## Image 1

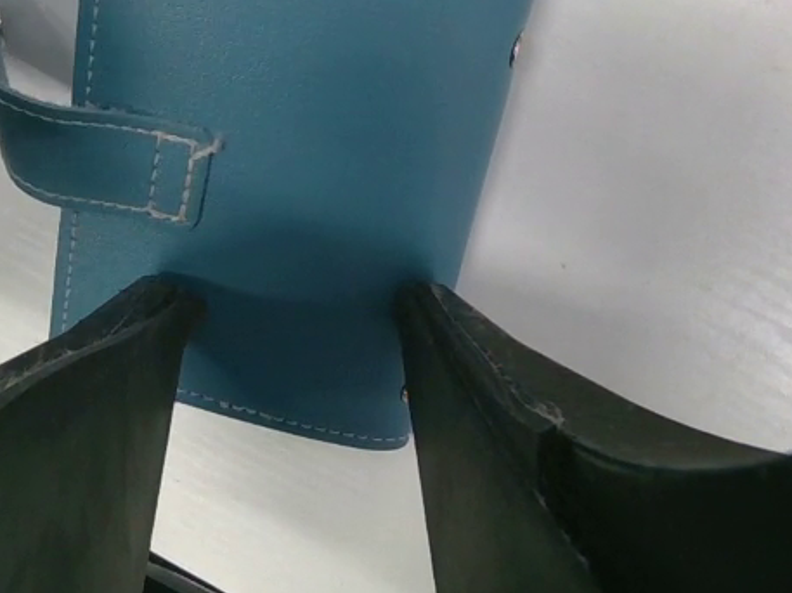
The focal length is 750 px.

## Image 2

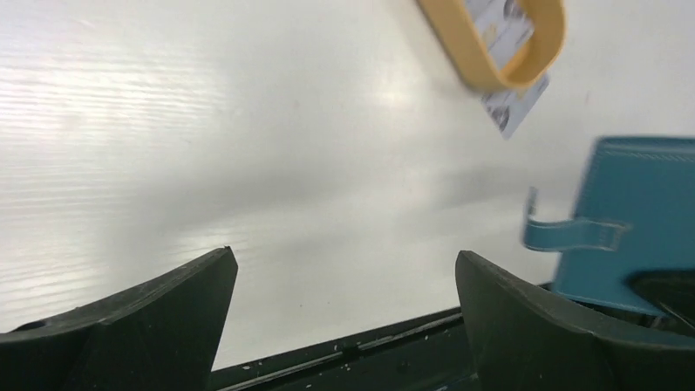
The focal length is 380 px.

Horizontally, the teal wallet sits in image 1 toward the left.
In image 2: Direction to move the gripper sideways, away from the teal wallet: left.
